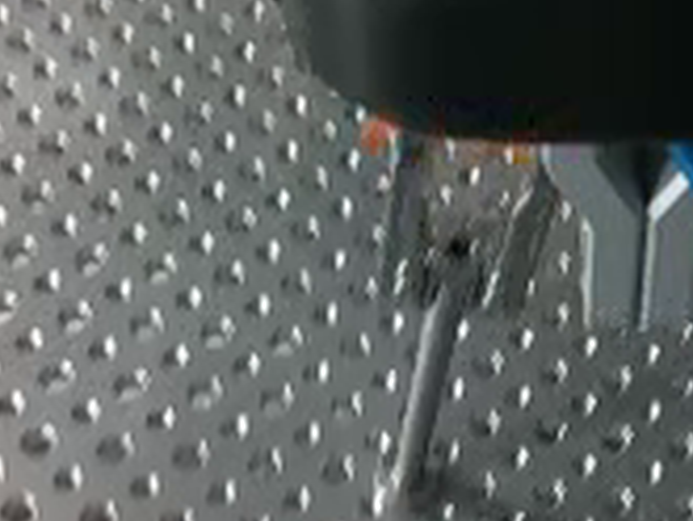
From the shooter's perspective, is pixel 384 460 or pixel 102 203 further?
pixel 102 203

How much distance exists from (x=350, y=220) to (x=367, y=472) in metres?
0.09

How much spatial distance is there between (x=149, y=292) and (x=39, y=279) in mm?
31

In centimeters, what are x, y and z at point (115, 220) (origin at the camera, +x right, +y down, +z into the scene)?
(-6.9, -1.2, 40.4)

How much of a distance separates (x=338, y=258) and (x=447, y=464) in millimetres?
75

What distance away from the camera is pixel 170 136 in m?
0.42

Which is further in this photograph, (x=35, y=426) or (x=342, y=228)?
(x=342, y=228)

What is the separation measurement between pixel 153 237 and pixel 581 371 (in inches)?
5.36

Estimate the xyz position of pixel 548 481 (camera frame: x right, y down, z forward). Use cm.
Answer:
(5.7, 6.3, 36.1)

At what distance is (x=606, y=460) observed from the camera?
0.37 meters

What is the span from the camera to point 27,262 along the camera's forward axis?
39.6cm

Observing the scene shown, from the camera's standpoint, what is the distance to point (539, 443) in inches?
14.51

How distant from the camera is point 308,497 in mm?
358

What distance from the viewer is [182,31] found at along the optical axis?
1.465 feet

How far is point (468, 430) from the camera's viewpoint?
1.215 ft

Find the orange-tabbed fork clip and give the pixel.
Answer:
(514, 241)

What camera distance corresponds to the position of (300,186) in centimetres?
41.4

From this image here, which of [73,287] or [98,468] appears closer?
[98,468]
